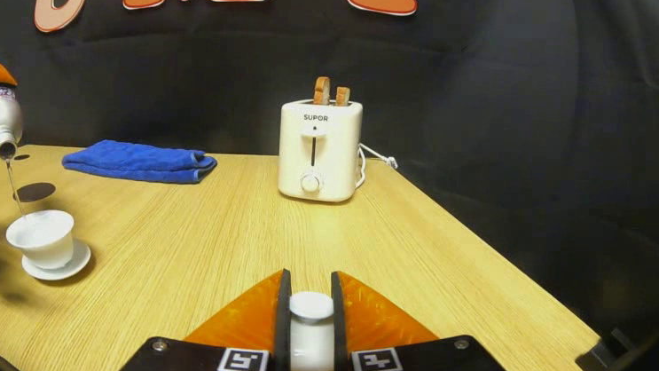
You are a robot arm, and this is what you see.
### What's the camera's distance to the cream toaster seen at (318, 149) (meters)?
0.423m from the camera.

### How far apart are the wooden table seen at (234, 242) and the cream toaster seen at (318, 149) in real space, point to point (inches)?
7.8in

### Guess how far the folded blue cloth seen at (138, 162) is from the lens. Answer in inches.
Depth: 18.8in.

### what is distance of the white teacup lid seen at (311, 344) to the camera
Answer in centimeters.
The white teacup lid seen at (311, 344) sits about 9.7cm away.

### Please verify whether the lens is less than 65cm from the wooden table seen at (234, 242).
yes

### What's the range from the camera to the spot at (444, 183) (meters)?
Somewhere near 0.725m.

